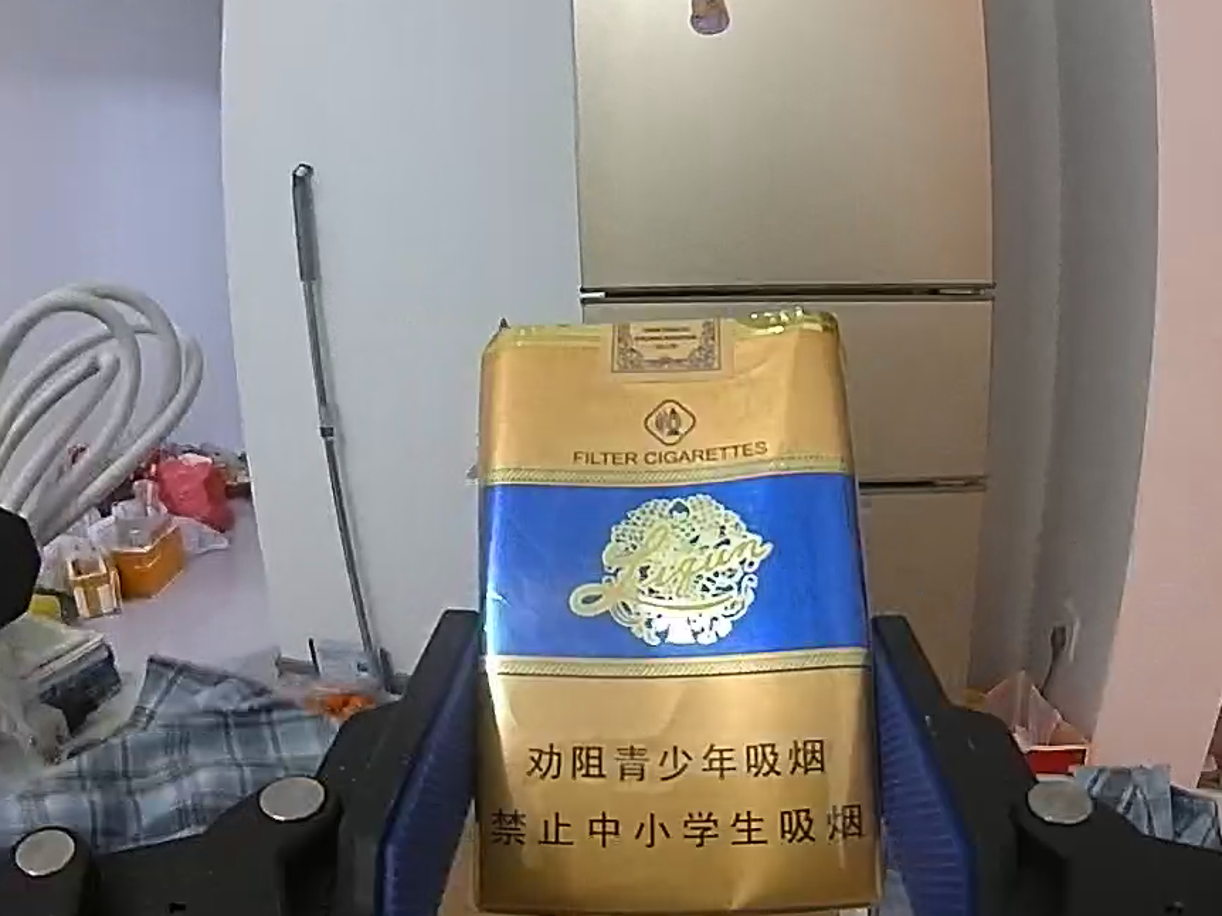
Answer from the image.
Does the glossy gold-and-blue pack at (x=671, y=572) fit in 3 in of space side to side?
Yes.
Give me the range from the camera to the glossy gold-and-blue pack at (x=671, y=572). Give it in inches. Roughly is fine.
Looks like 4 in.
